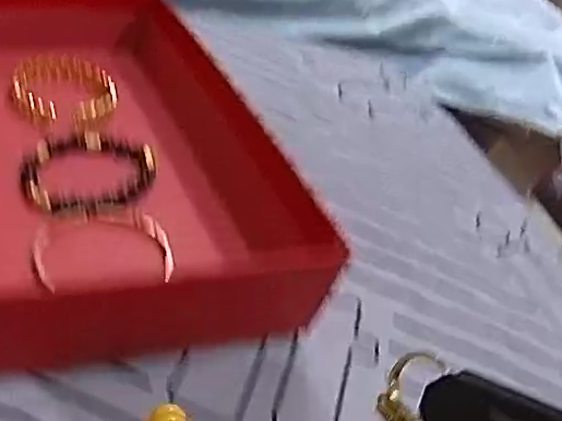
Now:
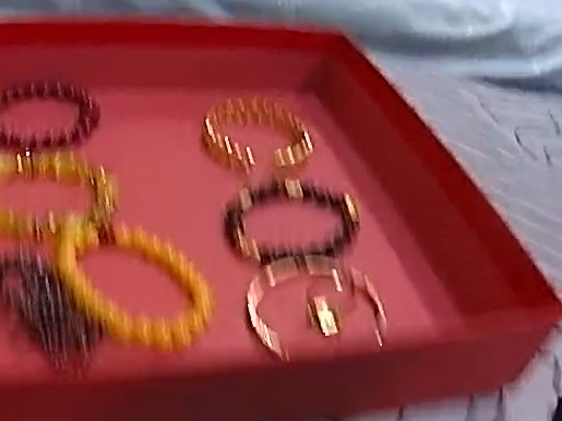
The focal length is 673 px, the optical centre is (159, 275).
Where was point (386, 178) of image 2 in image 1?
[189, 129]
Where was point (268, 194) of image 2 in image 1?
[67, 146]
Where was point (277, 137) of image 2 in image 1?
[83, 92]
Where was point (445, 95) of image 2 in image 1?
[265, 52]
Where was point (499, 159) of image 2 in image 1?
[316, 112]
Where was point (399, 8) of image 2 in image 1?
out of view
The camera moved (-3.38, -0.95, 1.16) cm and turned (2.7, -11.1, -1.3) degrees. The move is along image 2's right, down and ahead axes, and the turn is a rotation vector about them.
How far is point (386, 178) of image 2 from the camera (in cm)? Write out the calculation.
In image 1: (189, 129)
Lens distortion: too large to triangulate
Depth by eye ≈ 34.1 cm
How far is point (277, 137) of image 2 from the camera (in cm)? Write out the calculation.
In image 1: (83, 92)
Lens distortion: too large to triangulate
Depth by eye ≈ 36.9 cm
